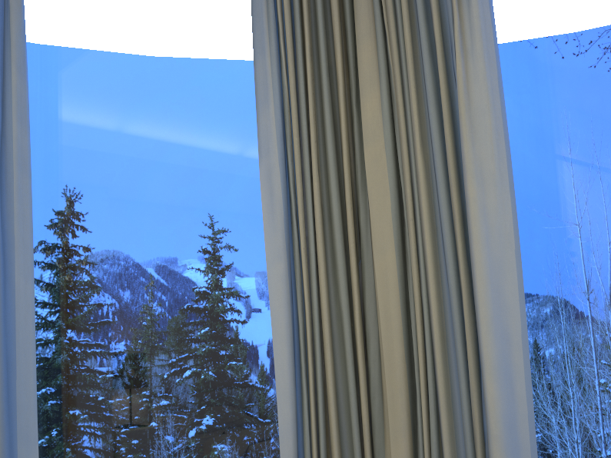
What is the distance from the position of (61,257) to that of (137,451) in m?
0.51

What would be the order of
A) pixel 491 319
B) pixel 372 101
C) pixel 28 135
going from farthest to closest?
pixel 28 135, pixel 372 101, pixel 491 319

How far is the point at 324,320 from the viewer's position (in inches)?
58.9

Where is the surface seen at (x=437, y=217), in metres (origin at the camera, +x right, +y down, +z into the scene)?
(0.27, -0.02, 1.42)

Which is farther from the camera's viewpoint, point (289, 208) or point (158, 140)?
point (158, 140)

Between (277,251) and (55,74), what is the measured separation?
769 millimetres

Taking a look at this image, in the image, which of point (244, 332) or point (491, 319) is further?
point (244, 332)

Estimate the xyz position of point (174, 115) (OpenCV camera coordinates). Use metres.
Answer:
(-0.33, -0.28, 1.72)

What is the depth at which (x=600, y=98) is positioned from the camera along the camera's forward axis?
128 centimetres

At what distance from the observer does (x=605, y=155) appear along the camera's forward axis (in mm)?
1265

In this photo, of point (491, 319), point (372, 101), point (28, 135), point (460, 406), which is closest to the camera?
point (491, 319)

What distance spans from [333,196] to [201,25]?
593mm

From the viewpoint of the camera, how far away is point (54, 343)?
5.37 ft

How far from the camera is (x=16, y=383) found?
4.98 feet

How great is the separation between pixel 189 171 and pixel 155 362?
0.47 meters

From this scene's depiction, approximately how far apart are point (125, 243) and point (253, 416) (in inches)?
20.6

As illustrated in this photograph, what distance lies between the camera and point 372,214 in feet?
4.85

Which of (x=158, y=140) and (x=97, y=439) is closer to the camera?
(x=97, y=439)

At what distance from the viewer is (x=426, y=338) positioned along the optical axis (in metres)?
1.38

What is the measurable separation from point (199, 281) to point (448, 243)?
619 millimetres

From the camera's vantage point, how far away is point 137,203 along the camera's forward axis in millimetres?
1687

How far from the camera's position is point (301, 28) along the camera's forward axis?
1.62 metres

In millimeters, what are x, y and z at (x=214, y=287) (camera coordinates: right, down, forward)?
(-222, 143, 1643)
